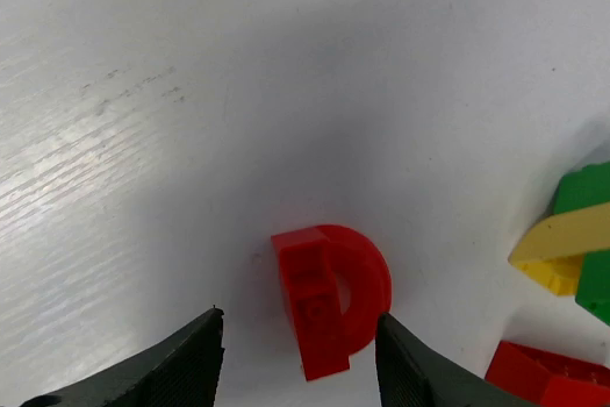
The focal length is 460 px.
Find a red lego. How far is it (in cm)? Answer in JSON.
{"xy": [315, 254], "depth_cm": 14.5}
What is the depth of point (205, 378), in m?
0.125
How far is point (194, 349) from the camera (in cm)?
11.6
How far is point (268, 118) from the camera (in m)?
0.147
